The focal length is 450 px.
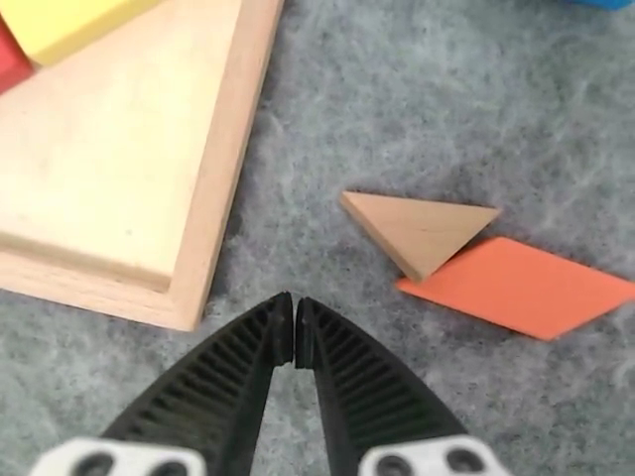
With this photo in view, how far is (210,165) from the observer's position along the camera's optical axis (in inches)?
5.05

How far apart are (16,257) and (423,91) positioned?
5.02 inches

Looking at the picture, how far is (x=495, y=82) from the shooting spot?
0.14m

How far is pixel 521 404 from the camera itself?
0.480 ft

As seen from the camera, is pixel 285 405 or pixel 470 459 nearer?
pixel 470 459

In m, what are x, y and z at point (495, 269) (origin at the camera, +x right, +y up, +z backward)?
(0.055, -0.011, -0.136)

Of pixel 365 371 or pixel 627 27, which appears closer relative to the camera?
pixel 365 371

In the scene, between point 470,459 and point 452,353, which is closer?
point 470,459

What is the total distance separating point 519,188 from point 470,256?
2.7cm

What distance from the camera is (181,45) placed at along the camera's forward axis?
0.433 feet

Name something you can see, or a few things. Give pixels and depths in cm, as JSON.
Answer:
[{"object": "orange parallelogram", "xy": [521, 287], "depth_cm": 13.6}]

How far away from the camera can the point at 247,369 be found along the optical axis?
0.319ft

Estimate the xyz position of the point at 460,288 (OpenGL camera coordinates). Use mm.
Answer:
(45, -17, -136)

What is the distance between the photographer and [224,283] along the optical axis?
0.459 ft

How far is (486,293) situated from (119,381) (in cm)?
11.6

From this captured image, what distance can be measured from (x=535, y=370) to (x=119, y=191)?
141 mm

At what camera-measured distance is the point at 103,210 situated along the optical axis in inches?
5.28

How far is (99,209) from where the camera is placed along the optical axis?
0.13 m
